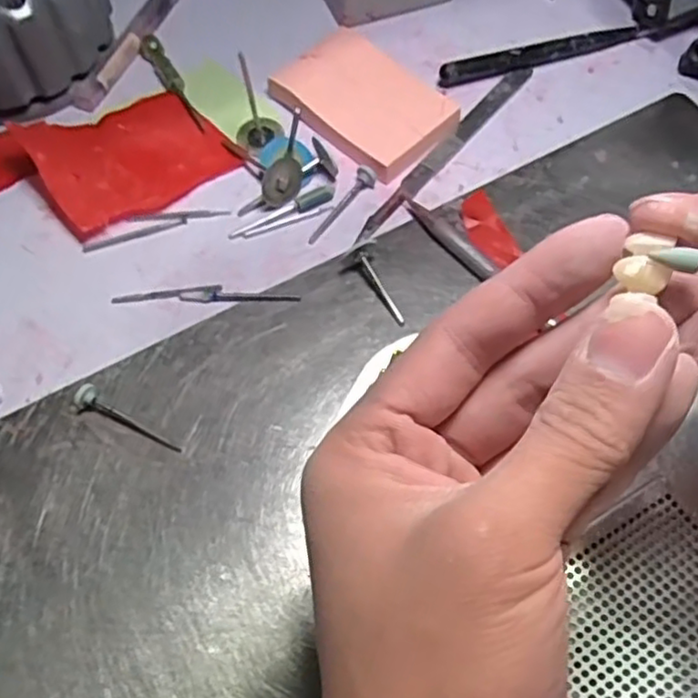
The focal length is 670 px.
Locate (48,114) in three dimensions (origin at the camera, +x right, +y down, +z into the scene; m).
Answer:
(-0.136, -0.104, 0.336)

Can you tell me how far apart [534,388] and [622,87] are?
0.26 metres

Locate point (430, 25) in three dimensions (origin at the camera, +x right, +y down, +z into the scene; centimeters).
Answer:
(4.3, -16.3, 37.0)

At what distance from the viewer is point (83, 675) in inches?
8.27

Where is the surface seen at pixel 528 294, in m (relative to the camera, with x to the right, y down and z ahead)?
(0.040, -0.011, 0.149)

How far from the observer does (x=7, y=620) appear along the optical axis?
22.0cm

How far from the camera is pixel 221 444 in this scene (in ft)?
0.82

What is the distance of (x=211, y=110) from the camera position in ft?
1.11

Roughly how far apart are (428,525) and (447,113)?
0.24m

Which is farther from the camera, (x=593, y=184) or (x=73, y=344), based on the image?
(x=593, y=184)

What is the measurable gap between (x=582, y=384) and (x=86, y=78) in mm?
290

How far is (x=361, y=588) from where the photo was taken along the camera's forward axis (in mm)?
130

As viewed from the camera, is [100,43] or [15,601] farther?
[100,43]

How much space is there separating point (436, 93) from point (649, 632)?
256 millimetres

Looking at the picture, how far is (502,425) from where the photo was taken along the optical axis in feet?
0.52

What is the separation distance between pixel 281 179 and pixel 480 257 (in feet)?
0.30

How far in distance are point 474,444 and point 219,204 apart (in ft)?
0.63

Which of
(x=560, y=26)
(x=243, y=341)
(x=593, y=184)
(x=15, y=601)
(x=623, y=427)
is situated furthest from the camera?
(x=560, y=26)

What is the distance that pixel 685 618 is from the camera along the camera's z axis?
0.20m

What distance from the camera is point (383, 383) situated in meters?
0.16

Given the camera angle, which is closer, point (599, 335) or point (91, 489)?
point (599, 335)

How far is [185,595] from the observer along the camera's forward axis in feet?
0.73

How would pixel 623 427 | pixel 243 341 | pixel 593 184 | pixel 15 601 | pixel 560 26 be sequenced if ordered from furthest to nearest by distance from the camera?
pixel 560 26 > pixel 593 184 > pixel 243 341 > pixel 15 601 > pixel 623 427
